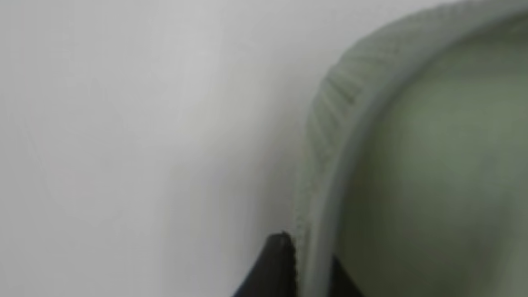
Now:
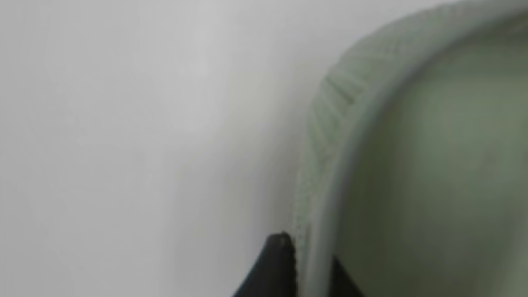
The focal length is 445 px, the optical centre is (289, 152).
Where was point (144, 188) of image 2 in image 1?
[113, 191]
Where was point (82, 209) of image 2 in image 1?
[51, 213]
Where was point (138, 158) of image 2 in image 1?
[106, 161]
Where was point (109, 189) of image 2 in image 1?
[78, 193]
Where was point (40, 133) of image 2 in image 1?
[8, 139]
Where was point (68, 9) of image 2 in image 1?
[34, 17]
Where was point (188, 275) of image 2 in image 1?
[158, 276]
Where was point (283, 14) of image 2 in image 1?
[244, 20]
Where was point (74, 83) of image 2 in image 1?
[41, 89]
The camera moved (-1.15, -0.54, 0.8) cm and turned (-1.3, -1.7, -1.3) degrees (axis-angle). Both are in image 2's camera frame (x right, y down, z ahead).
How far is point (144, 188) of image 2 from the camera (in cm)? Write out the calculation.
In image 1: (113, 191)
Lens distortion: small
Corrected for the turn = (113, 191) rotated by (1.3, 1.7, 1.3) degrees = (128, 177)
Shift in x = 128 − 144 = -16 px
Pixels from centre = 128 − 289 = -161 px
Depth = (focal length × move right − pixels from centre × move ahead) / shift = (445 × (-1.15) − (-161) × 0.8) / (-16) = (-511.75 − (-128.8)) / (-16) = -382.95 / (-16) = 23.9 cm
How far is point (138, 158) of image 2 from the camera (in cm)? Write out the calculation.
In image 1: (106, 161)
Lens distortion: small
Corrected for the turn = (106, 161) rotated by (1.3, 1.7, 1.3) degrees = (121, 147)
Shift in x = 121 − 138 = -17 px
Pixels from centre = 121 − 289 = -168 px
Depth = (focal length × move right − pixels from centre × move ahead) / shift = (445 × (-1.15) − (-168) × 0.8) / (-17) = (-511.75 − (-134.4)) / (-17) = -377.35 / (-17) = 22.2 cm
